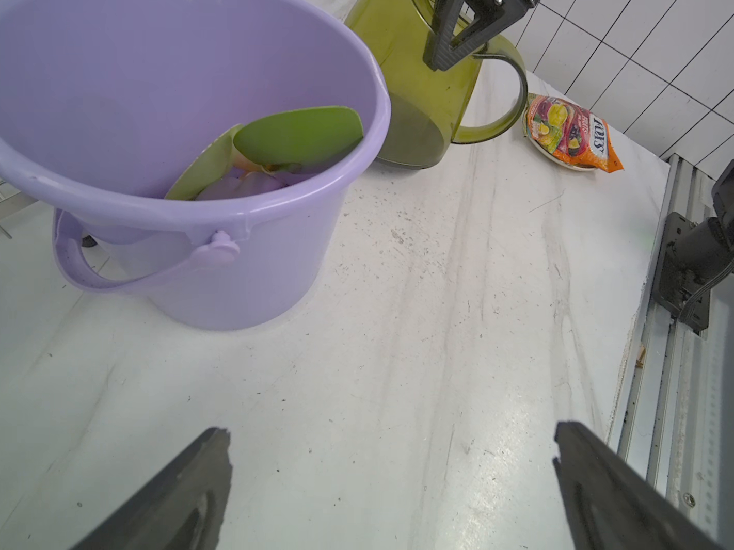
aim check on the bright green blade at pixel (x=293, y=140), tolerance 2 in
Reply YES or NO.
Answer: NO
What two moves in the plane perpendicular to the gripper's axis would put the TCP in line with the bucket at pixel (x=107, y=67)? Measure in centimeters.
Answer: left: 17.1, then up: 8.2
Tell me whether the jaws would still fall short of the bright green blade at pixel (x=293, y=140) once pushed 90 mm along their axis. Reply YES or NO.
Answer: YES
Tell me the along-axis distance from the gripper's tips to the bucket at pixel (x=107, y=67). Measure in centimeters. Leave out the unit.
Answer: 17.9
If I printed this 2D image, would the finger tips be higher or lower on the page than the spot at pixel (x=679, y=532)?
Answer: higher
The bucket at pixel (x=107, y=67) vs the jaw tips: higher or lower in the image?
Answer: higher
